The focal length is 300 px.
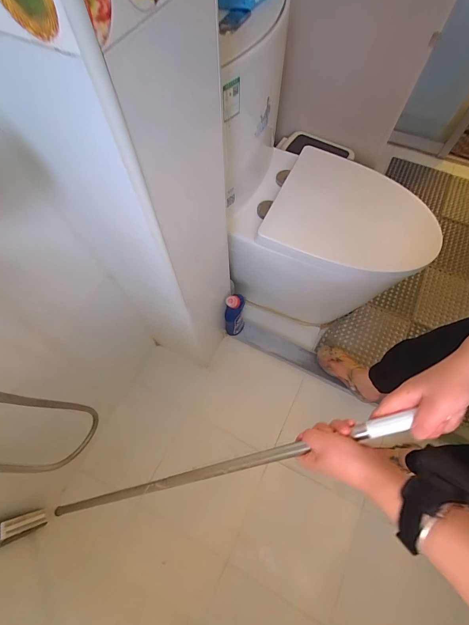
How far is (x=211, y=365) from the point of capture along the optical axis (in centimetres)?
112.5

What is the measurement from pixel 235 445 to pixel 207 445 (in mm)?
98

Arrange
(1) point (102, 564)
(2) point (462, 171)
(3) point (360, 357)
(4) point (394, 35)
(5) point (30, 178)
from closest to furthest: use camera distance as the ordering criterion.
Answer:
(5) point (30, 178) → (4) point (394, 35) → (1) point (102, 564) → (3) point (360, 357) → (2) point (462, 171)

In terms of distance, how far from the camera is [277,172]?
0.946 metres

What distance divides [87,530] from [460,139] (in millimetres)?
2125

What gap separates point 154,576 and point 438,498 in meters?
0.897

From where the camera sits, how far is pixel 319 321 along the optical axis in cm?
117.4

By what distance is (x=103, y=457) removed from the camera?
3.231 ft

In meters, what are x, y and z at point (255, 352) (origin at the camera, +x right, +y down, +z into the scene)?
(0.076, 0.148, 1.118)

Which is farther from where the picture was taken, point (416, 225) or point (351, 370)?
point (351, 370)

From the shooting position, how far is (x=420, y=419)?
1.127 ft

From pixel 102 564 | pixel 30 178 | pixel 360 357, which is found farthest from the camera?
pixel 360 357

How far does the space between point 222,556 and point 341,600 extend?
381 millimetres

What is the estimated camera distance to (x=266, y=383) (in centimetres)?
110.7

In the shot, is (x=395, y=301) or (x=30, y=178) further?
(x=395, y=301)

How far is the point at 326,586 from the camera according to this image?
0.928m

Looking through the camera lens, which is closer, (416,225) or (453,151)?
(416,225)

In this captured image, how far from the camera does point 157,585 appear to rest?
84.1 cm

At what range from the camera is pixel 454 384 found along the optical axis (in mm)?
337

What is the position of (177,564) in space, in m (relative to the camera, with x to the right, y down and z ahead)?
(-0.166, 0.741, 0.884)

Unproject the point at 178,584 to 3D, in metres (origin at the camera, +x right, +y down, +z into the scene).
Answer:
(-0.159, 0.775, 0.855)

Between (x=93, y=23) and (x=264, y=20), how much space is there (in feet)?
1.750

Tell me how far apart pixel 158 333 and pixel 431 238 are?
2.834 feet
